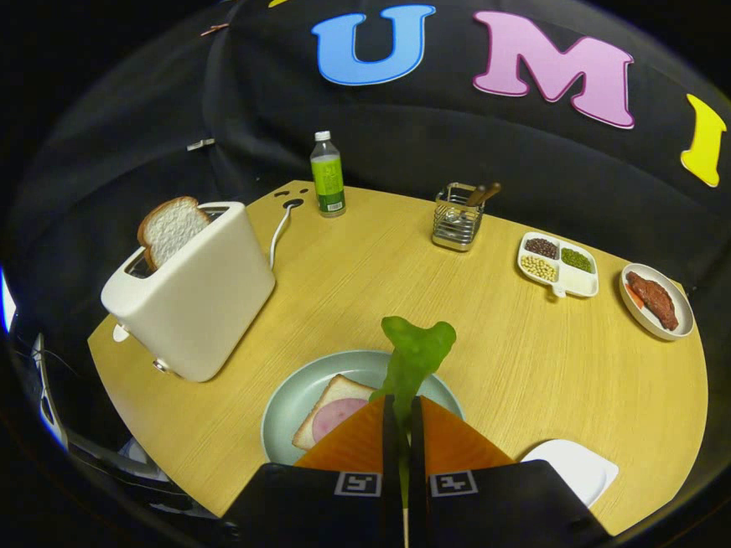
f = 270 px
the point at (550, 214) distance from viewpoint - 53 centimeters
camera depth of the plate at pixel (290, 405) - 25 centimeters
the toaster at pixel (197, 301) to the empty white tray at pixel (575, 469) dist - 47 centimeters
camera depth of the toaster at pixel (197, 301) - 26 centimeters
